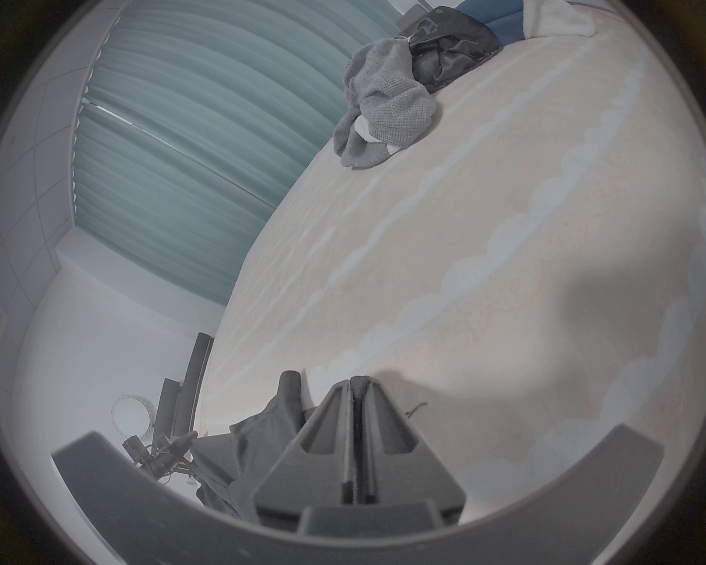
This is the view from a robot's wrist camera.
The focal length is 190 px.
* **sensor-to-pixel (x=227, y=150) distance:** 41.1 inches
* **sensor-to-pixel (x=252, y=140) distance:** 41.0 inches
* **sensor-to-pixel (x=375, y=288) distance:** 4.8 inches
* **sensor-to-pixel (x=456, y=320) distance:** 3.0 inches
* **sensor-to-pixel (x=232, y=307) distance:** 28.2 inches
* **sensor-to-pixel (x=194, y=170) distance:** 42.5 inches
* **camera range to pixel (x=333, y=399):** 2.9 inches
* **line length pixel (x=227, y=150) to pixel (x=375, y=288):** 63.8 inches
